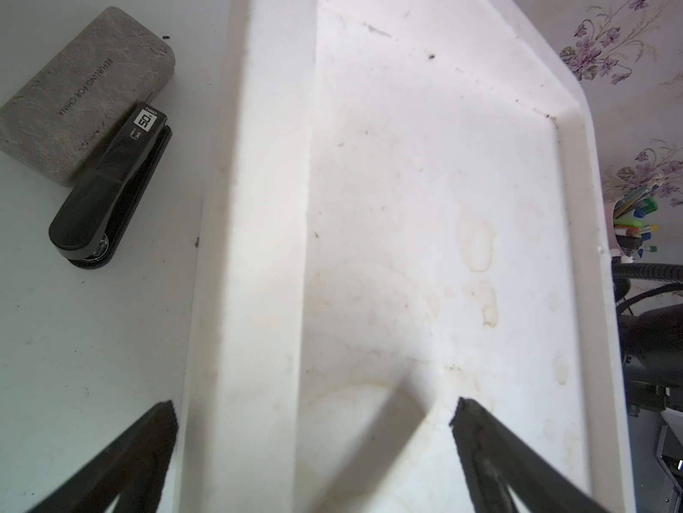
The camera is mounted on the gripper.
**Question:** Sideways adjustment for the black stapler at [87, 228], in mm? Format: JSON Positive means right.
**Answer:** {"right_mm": -177}

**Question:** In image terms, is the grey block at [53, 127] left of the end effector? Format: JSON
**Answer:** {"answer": true}

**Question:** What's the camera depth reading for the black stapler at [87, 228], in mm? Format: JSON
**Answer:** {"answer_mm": 221}

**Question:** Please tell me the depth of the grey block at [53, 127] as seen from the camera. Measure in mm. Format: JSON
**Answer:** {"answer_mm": 241}

